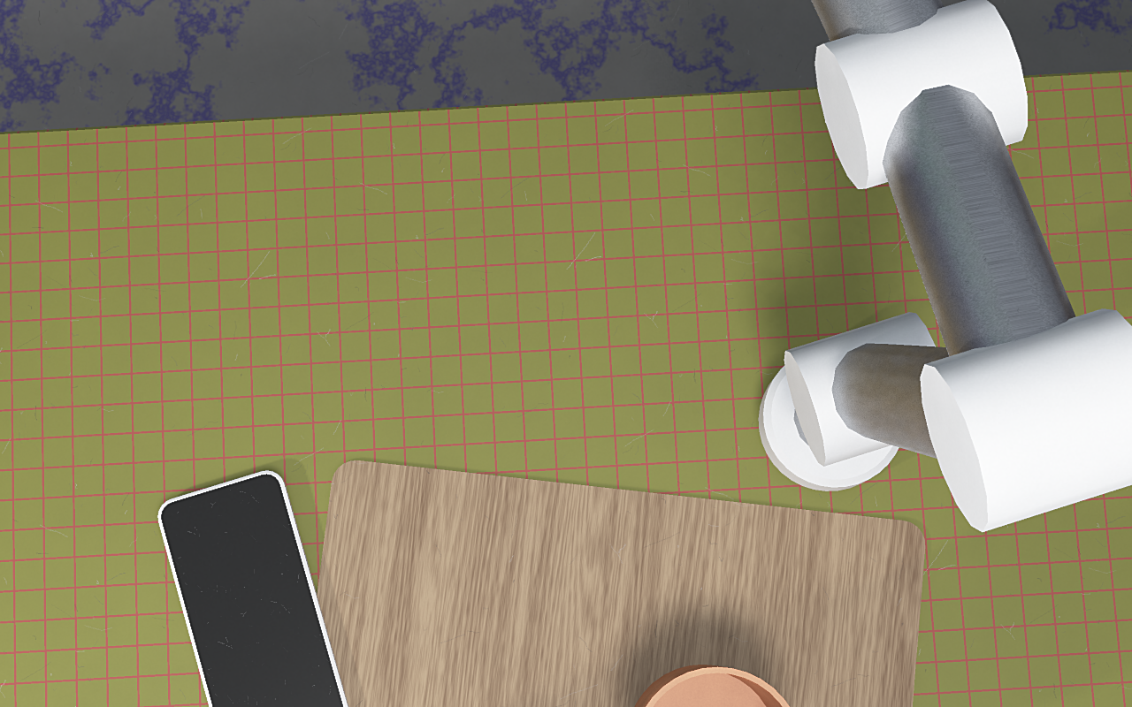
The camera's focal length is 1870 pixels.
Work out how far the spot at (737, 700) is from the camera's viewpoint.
104.1 centimetres
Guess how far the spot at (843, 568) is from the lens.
105.6 centimetres
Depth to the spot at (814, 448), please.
93.1 centimetres
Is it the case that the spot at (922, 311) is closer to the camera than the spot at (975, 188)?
No
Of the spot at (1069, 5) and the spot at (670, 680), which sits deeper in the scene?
The spot at (1069, 5)
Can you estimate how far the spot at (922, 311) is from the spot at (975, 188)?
40.8 centimetres
